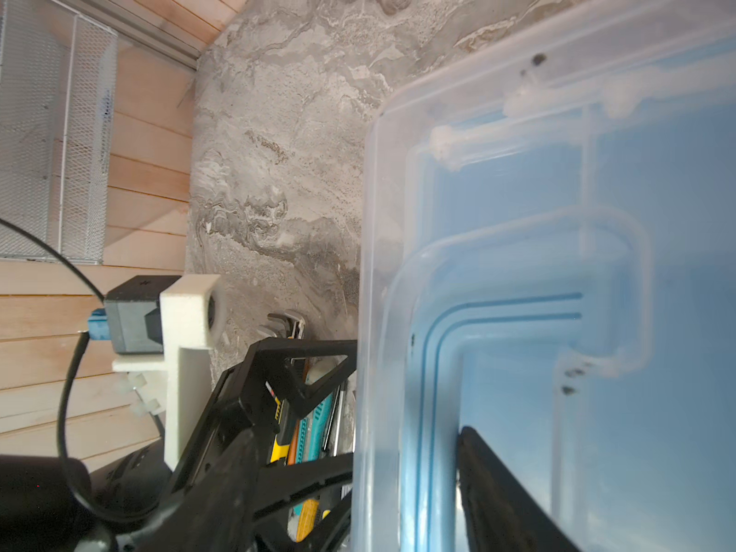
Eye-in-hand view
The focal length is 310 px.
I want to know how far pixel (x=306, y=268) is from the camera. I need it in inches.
That's 13.2 inches.
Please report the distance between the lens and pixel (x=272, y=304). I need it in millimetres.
The depth is 376 millimetres.
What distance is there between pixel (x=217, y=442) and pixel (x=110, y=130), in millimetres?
The distance is about 514 millimetres.
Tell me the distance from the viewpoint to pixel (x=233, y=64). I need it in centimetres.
I'd estimate 46.7 centimetres.
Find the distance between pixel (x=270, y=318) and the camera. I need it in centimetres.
Maybe 36.4 centimetres.
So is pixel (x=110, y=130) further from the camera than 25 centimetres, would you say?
Yes.
